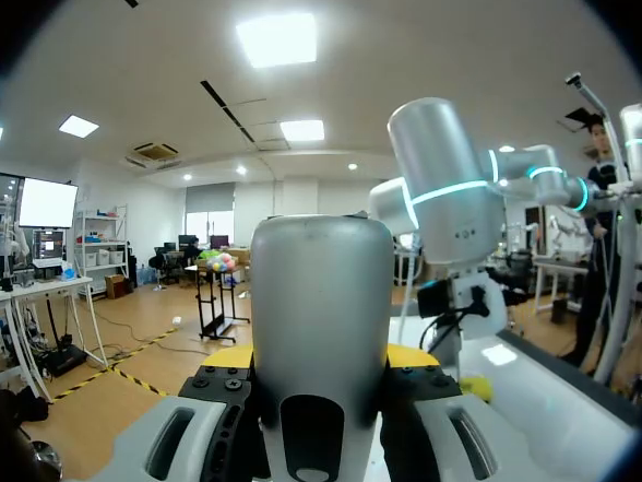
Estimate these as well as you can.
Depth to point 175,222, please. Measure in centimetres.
505.1
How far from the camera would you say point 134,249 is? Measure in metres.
3.856
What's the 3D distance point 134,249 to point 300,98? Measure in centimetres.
451.2
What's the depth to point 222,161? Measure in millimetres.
3945
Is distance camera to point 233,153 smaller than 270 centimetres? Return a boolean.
False
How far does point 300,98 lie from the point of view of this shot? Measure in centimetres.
235.1
